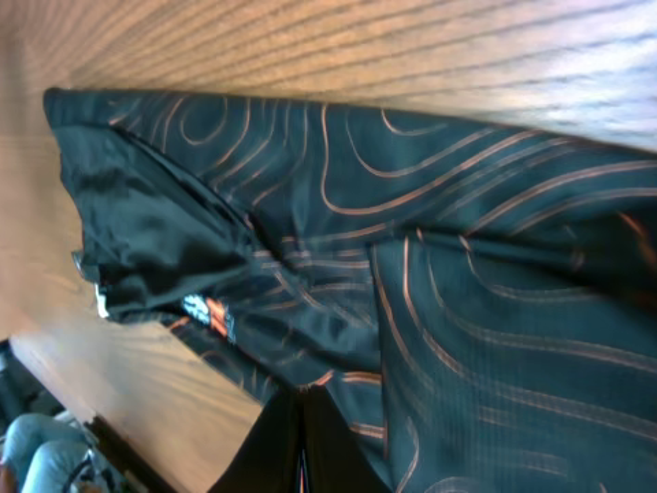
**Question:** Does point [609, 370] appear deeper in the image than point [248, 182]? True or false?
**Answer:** false

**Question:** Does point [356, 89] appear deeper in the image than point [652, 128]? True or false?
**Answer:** true

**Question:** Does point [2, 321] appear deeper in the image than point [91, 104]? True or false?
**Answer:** true

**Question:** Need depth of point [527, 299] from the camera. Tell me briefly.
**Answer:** Maybe 14.6 cm.

